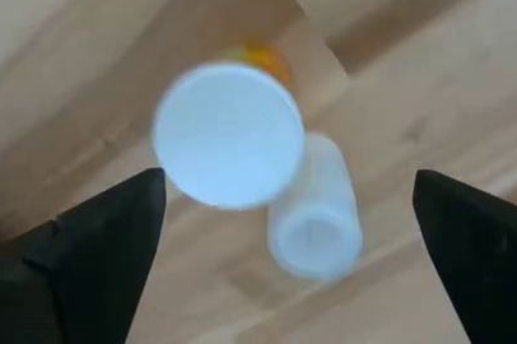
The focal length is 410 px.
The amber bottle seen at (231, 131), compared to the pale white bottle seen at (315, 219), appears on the left side in the image.
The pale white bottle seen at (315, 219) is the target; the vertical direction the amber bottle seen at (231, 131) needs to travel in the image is down.
